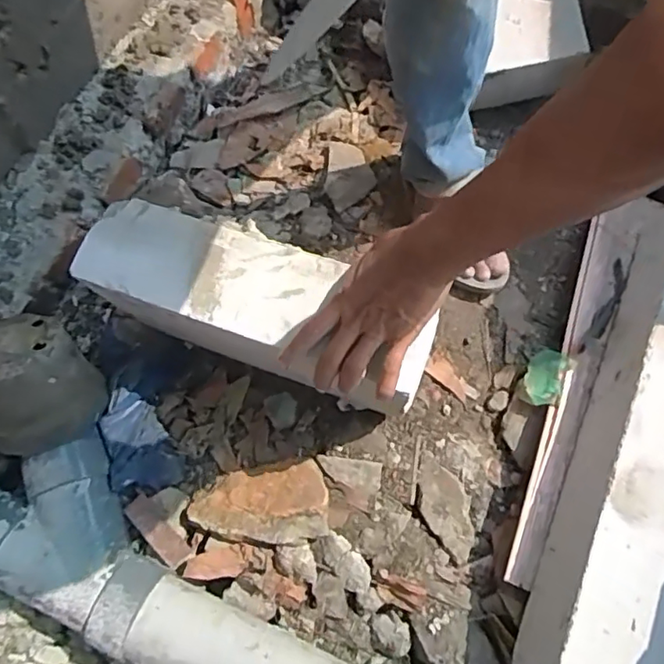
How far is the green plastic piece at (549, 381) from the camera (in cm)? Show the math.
Opposite edges: (553, 350), (535, 405)
Real span: about 7.4 cm
Apparent span = sqrt((553 - 535)^2 + (405 - 350)^2) = 58 px
Focal length: about 570 px
Depth = focal length * real span / apparent span = 570 * 7.4 / 58 = 72.7 cm
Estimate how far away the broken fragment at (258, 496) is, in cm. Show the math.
Opposite edges: (187, 518), (329, 493)
Real span: about 17.1 cm
Apparent span = sqrt((329 - 187)^2 + (518 - 493)^2) = 144 px
Depth = focal length * real span / apparent span = 570 * 17.1 / 144 = 67.7 cm
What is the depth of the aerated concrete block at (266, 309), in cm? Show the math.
Opposite edges: (87, 231), (425, 365)
Real span: about 38.7 cm
Apparent span = sqrt((425 - 87)^2 + (365 - 231)^2) = 364 px
Depth = focal length * real span / apparent span = 570 * 38.7 / 364 = 60.6 cm
